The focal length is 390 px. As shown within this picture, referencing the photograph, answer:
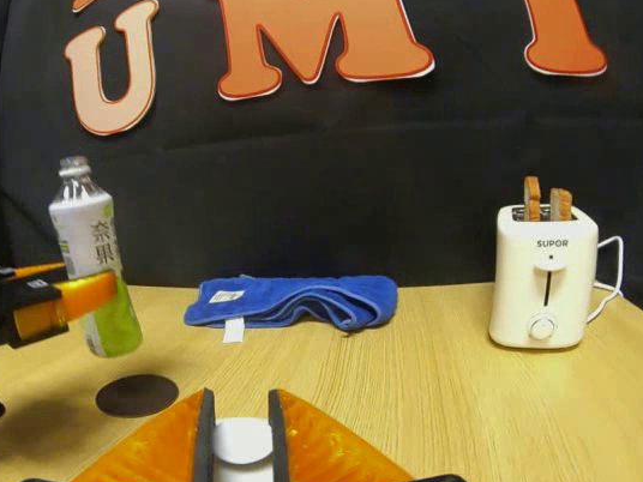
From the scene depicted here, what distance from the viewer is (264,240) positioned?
65.2 cm

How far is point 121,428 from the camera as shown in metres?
0.276

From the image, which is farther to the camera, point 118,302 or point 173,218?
point 173,218

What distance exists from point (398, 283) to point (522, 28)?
50.0 centimetres

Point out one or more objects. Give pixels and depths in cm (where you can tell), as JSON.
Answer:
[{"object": "teacup lid", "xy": [242, 441]}, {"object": "coaster", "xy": [137, 395], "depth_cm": 33.9}]

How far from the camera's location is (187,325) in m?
0.535

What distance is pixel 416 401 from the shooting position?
318 mm

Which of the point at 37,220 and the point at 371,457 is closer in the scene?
the point at 371,457

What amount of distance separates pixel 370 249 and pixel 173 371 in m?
0.361

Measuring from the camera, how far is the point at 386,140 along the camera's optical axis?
551 mm

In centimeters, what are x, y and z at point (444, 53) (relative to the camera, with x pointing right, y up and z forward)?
(19.6, 30.2, 48.2)

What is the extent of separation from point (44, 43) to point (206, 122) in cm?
63.7

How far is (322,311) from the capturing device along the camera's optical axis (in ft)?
1.725

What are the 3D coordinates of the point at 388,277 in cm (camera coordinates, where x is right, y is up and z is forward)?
(11.1, -6.8, 62.1)

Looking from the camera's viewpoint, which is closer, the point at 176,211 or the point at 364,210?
the point at 364,210

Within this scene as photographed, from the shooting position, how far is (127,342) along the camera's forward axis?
0.309 meters

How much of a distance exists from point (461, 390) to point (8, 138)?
119.7cm

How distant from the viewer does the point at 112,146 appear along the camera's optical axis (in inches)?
26.47
